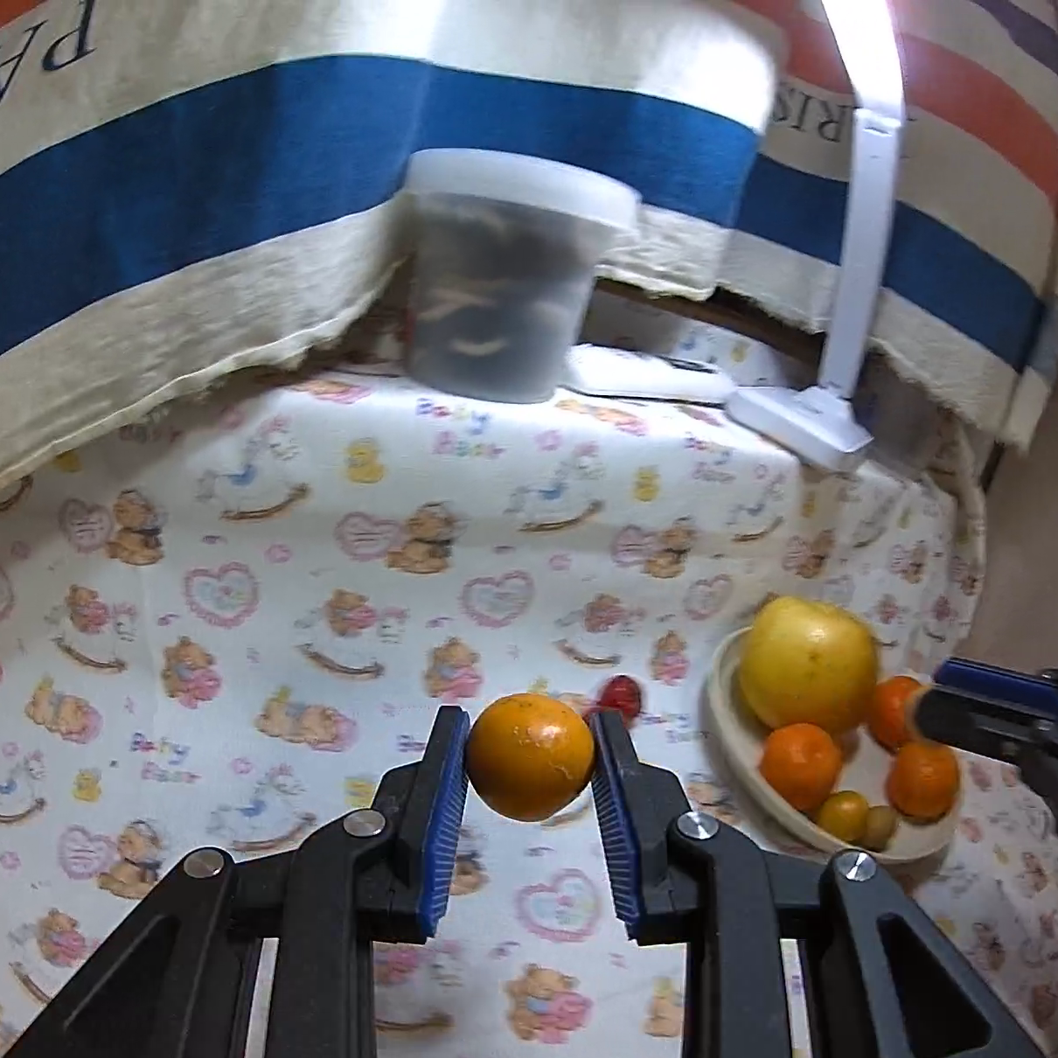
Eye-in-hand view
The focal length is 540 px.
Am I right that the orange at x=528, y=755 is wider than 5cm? no
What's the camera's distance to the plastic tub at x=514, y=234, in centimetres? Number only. 17.9
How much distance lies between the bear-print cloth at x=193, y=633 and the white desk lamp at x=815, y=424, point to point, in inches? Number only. 14.0
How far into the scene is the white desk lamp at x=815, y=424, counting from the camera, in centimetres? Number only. 27.9
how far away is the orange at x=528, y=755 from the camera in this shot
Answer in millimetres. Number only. 105
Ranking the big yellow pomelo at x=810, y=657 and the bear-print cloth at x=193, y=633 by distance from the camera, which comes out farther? big yellow pomelo
